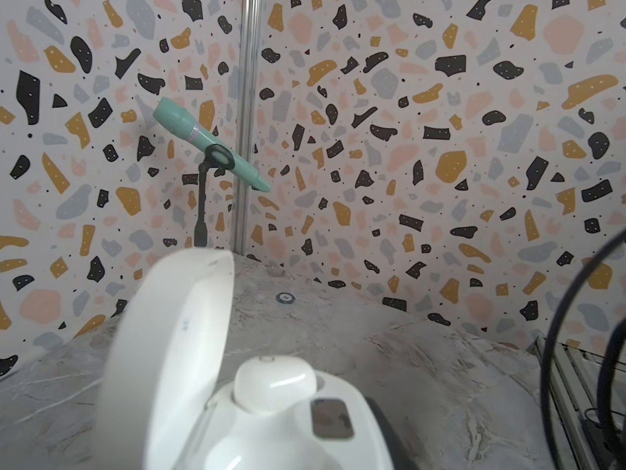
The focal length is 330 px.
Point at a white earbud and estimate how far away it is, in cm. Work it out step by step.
Pixel: (277, 382)
Opposite edges: (234, 385), (316, 385)
Apparent size = 316 − 234 = 82 px
True size ≈ 2.1 cm
Depth = focal length × true size ÷ apparent size = 330 × 2.1 ÷ 82 = 8.5 cm
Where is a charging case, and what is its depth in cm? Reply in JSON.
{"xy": [205, 456], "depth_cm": 6.6}
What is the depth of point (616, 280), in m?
0.609
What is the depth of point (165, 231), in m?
0.698
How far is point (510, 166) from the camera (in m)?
0.642
